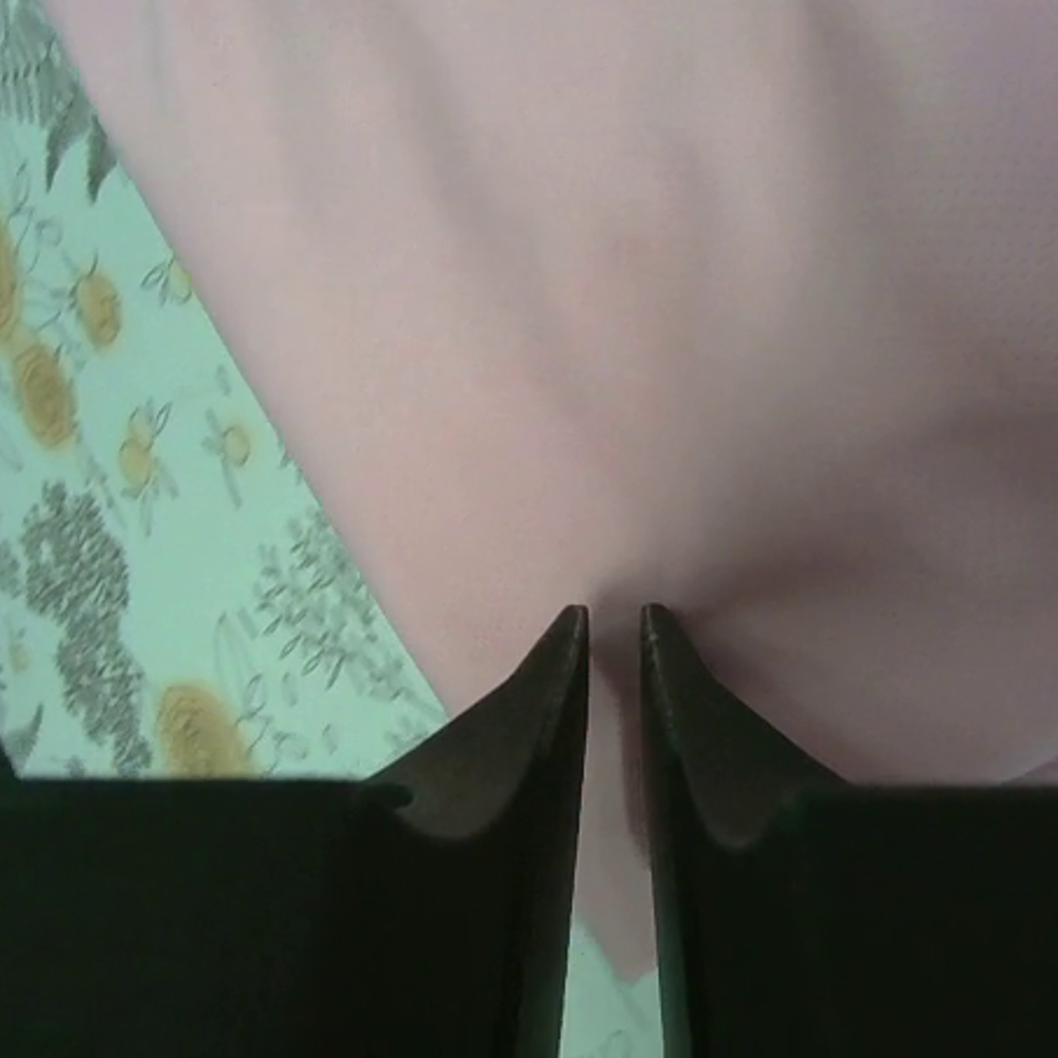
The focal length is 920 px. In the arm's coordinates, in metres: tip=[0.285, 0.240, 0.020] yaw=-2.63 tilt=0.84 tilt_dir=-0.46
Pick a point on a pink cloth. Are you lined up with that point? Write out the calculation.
Pink cloth: pixel (879, 304)
Going straight down, the gripper lands at: (629, 617)
Error right in the picture: about 0.039 m
Error up in the picture: about 0.051 m
Picture right, in the arm's axes = (cos(yaw), sin(yaw)) = (cos(-2.63), sin(-2.63)) = (-0.872, -0.490)
Picture up, in the arm's axes = (-sin(yaw), cos(yaw)) = (0.490, -0.872)
Move = error right * picture right + error up * picture up = 0.039 * (-0.872, -0.490) + 0.051 * (0.490, -0.872) = (-0.009, -0.064) m
Goal = tip + move = (0.285, 0.240) + (-0.009, -0.064) = (0.276, 0.176) m
Length of the move = sqrt((-0.009)^2 + (-0.064)^2) = 0.065 m
Lined up (within 0.02 m)? 0.065 >= 0.02, so no
